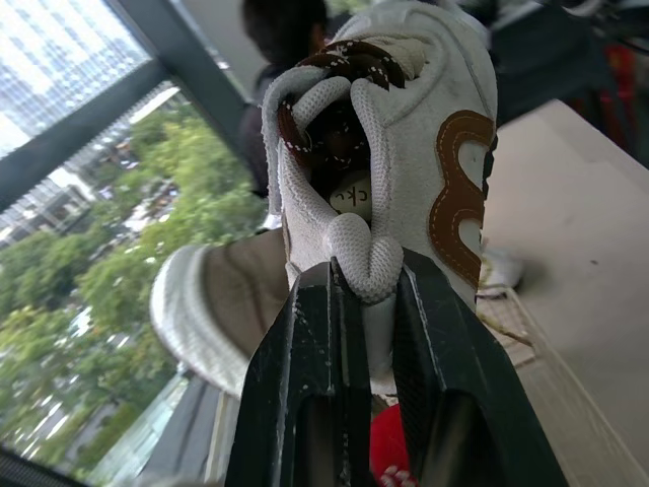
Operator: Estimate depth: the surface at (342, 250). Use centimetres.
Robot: 8.3 centimetres.
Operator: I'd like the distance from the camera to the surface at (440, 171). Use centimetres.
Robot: 11.8 centimetres.
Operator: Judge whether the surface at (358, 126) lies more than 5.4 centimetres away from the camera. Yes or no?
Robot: Yes.
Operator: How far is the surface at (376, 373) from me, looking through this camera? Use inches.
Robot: 3.3 inches.
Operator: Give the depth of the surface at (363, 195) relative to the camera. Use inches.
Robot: 4.5 inches.
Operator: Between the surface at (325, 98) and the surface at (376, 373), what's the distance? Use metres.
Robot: 0.071 metres.
